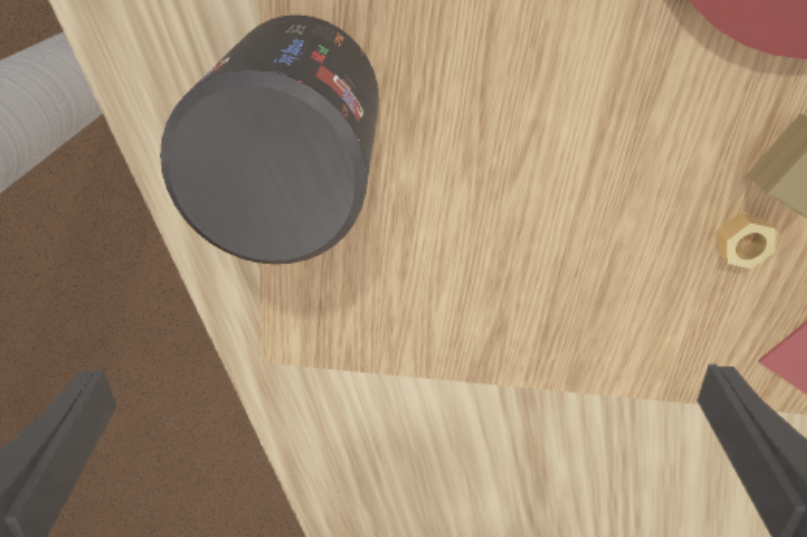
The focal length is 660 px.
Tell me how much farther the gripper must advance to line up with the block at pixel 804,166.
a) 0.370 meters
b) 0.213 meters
b) 0.213 meters
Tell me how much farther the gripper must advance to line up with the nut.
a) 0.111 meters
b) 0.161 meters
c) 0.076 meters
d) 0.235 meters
d) 0.235 meters
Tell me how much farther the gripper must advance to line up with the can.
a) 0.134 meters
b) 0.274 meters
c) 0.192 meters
a) 0.134 meters
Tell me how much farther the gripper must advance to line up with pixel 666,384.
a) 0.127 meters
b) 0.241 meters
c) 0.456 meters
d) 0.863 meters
b) 0.241 meters
